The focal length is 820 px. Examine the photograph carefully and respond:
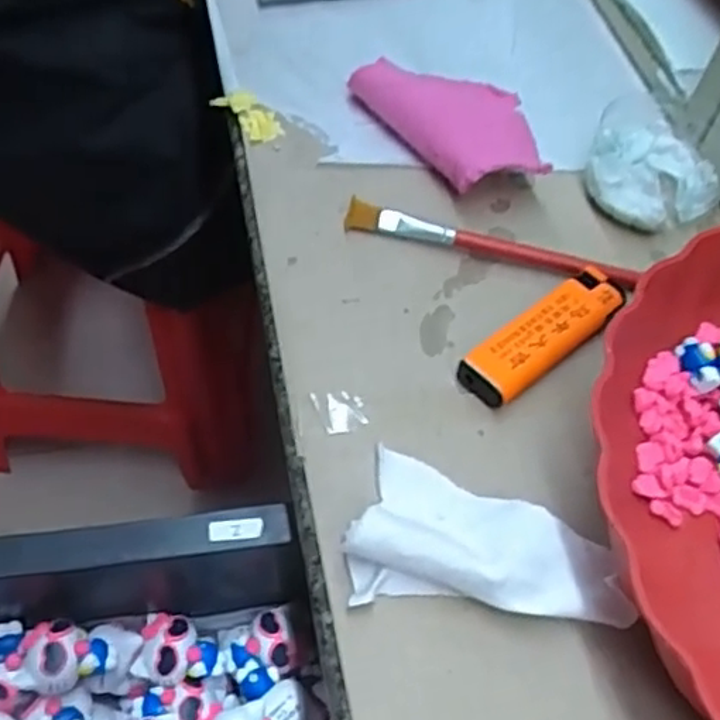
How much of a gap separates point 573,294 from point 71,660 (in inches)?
9.54

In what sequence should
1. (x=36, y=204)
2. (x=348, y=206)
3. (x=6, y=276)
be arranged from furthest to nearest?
(x=6, y=276) → (x=36, y=204) → (x=348, y=206)

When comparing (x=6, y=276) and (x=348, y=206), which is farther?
(x=6, y=276)

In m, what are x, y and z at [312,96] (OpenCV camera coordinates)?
(-0.024, -0.135, 0.415)

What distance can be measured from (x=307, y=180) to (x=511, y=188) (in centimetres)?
9.8

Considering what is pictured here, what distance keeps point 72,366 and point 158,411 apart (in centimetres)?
23.9

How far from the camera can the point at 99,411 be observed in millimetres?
953

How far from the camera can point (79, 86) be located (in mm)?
580

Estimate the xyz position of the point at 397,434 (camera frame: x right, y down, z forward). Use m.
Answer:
(0.014, 0.027, 0.302)

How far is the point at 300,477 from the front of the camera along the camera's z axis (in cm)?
29.5

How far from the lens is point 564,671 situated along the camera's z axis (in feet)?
0.861

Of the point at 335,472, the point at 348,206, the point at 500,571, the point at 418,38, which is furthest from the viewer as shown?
the point at 418,38

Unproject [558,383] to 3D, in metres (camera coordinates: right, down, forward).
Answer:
(0.078, 0.009, 0.322)

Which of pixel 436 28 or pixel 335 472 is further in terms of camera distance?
pixel 436 28

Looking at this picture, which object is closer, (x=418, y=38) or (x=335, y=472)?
(x=335, y=472)

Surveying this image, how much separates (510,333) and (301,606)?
145 mm

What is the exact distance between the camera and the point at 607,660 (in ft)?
0.872

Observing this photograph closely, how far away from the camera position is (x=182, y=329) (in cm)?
89.3

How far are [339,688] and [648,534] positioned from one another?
0.390 ft

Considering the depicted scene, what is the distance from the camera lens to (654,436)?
0.996 ft

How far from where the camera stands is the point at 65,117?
0.597 meters

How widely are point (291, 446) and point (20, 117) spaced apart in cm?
42.7

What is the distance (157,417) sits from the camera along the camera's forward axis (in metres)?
0.955
